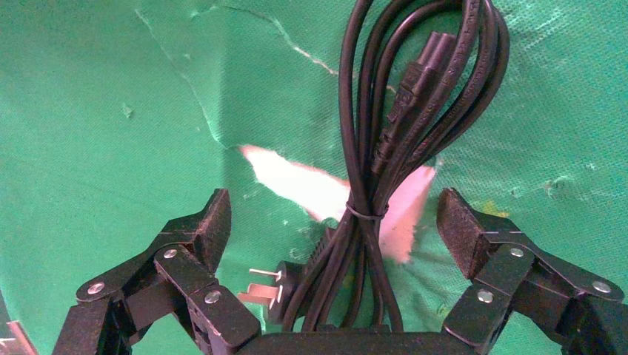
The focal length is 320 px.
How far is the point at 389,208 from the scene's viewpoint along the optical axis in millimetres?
140

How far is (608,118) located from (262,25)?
12.7 cm

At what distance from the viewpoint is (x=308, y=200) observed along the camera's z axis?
0.493ft

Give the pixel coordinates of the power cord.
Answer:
[410,111]

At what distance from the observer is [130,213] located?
182 mm

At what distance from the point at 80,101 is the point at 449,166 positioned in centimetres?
17.8

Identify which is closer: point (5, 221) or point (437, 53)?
point (437, 53)

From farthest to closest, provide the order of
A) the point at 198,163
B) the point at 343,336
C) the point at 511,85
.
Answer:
the point at 198,163 > the point at 511,85 > the point at 343,336

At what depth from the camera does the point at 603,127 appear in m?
0.109

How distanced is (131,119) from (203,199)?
2.05 inches

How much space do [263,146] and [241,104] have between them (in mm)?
21

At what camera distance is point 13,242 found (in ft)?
0.718

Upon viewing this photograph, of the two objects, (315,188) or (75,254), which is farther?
(75,254)

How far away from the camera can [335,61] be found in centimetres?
12.4

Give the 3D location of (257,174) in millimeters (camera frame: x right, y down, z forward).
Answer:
(-27, -3, 152)

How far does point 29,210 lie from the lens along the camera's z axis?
0.664ft

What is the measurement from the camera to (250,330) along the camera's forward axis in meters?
0.076

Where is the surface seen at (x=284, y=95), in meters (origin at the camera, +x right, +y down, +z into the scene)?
(-0.013, -0.036, 0.134)
